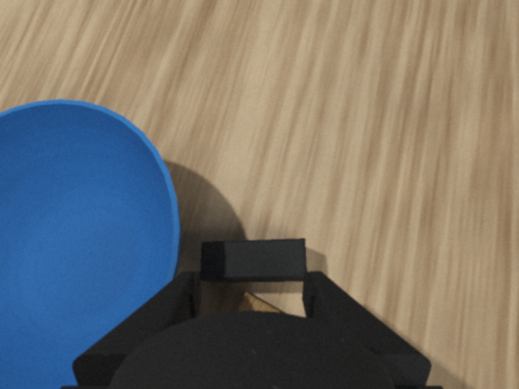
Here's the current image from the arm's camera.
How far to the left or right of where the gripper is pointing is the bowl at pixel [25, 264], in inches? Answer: 6.2 inches to the left
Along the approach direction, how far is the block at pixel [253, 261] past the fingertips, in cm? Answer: approximately 2.9 centimeters
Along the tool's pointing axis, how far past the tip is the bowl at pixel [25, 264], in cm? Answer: approximately 6.6 centimeters
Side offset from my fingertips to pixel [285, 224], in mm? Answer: 22 millimeters to the right
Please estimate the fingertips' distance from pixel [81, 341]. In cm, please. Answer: approximately 12.6 centimeters
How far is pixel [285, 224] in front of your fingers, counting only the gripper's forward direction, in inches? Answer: approximately 2.5 inches
